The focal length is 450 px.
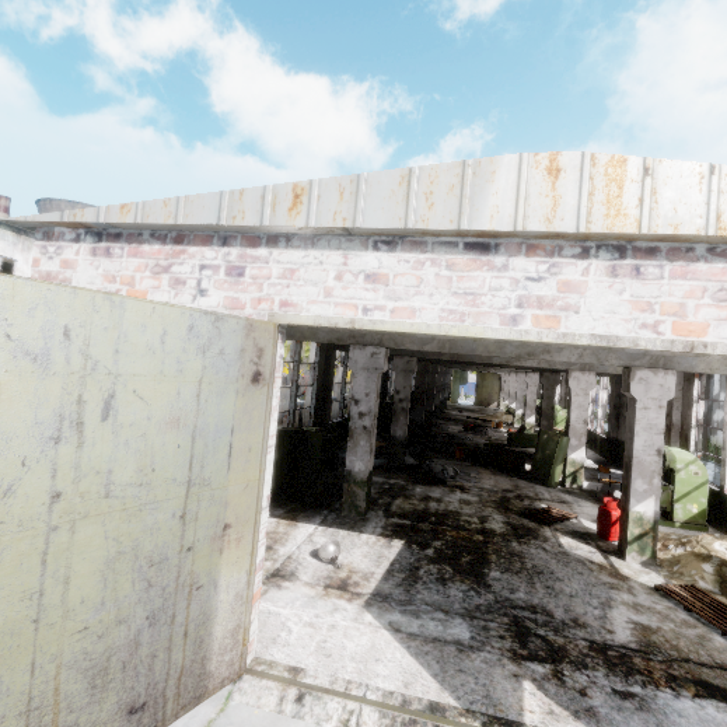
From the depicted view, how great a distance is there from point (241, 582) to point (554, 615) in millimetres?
4798

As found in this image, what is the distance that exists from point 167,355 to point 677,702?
21.9 ft

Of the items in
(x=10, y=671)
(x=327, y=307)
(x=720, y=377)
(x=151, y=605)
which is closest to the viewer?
(x=10, y=671)

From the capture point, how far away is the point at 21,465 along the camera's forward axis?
3.13 metres

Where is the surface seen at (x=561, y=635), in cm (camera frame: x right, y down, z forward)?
(275, 375, 629)

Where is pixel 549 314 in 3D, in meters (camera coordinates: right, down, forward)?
(1.86, -0.50, 4.40)

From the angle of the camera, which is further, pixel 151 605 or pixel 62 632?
pixel 151 605

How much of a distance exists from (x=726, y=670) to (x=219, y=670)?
20.6ft

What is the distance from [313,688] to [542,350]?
7439 millimetres

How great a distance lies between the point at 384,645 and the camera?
18.9ft

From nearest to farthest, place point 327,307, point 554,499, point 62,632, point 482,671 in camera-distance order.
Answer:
point 62,632 < point 327,307 < point 482,671 < point 554,499

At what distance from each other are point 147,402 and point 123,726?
107 inches

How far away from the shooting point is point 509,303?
4.49 m

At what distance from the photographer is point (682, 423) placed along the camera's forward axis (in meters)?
14.0

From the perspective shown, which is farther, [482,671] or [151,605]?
[482,671]

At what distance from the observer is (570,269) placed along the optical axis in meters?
4.36

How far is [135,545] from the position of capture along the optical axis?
12.7ft

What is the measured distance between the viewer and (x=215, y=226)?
5.08 meters

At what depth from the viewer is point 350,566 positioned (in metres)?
7.88

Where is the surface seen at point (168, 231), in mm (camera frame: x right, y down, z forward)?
(-2356, -1611, 5441)

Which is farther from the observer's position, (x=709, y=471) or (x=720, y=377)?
(x=720, y=377)

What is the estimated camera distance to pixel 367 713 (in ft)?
15.3

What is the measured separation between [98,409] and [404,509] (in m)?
8.96
